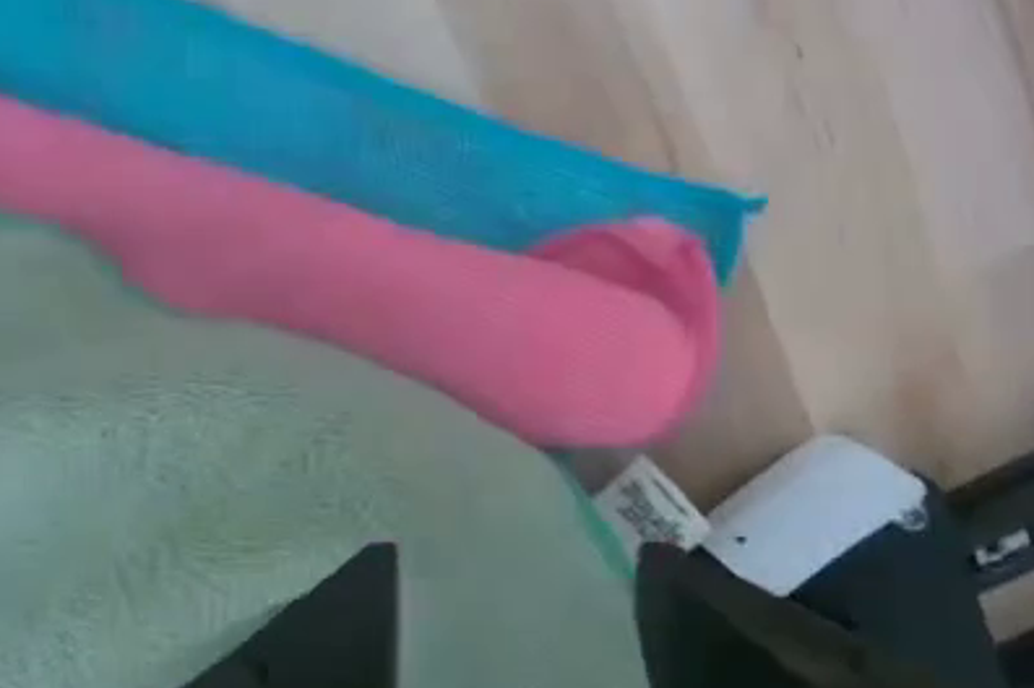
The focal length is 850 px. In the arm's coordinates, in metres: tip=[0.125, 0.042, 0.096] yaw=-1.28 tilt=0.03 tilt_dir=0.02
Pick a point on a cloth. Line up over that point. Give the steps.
Cloth: at (566, 340)
Where the gripper would land: (481, 387)
Error right in the picture: about 0.019 m
Error up in the picture: about 0.010 m
Picture right, in the arm's axes = (cos(yaw), sin(yaw)) = (cos(-1.28), sin(-1.28)) = (0.287, -0.958)
Picture up, in the arm's axes = (-sin(yaw), cos(yaw)) = (0.958, 0.287)
Move = error right * picture right + error up * picture up = 0.019 * (0.287, -0.958) + 0.010 * (0.958, 0.287) = (0.015, -0.015) m
New position = tip + move = (0.125, 0.042) + (0.015, -0.015) = (0.140, 0.027) m
Distance to move = sqrt(0.015^2 + (-0.015)^2) = 0.021 m
Lined up before moving (within 0.02 m)? 0.021 >= 0.02, so no
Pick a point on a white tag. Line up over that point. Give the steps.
White tag: at (647, 509)
Where the gripper would land: (481, 387)
Error right in the picture: about 0.041 m
Error up in the picture: about -0.031 m
Picture right, in the arm's axes = (cos(yaw), sin(yaw)) = (cos(-1.28), sin(-1.28)) = (0.287, -0.958)
Picture up, in the arm's axes = (-sin(yaw), cos(yaw)) = (0.958, 0.287)
Move = error right * picture right + error up * picture up = 0.041 * (0.287, -0.958) + (-0.031) * (0.958, 0.287) = (-0.018, -0.048) m
New position = tip + move = (0.125, 0.042) + (-0.018, -0.048) = (0.107, -0.006) m
Distance to move = sqrt((-0.018)^2 + (-0.048)^2) = 0.051 m
Lined up before moving (within 0.02 m)? 0.051 >= 0.02, so no
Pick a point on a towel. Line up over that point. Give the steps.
Towel: at (37, 27)
Where the gripper would land: (481, 387)
Error right in the picture: about -0.098 m
Error up in the picture: about 0.076 m
Picture right, in the arm's axes = (cos(yaw), sin(yaw)) = (cos(-1.28), sin(-1.28)) = (0.287, -0.958)
Picture up, in the arm's axes = (-sin(yaw), cos(yaw)) = (0.958, 0.287)
Move = error right * picture right + error up * picture up = -0.098 * (0.287, -0.958) + 0.076 * (0.958, 0.287) = (0.045, 0.116) m
New position = tip + move = (0.125, 0.042) + (0.045, 0.116) = (0.170, 0.158) m
Distance to move = sqrt(0.045^2 + 0.116^2) = 0.124 m
Lined up before moving (within 0.02 m)? 0.124 >= 0.02, so no
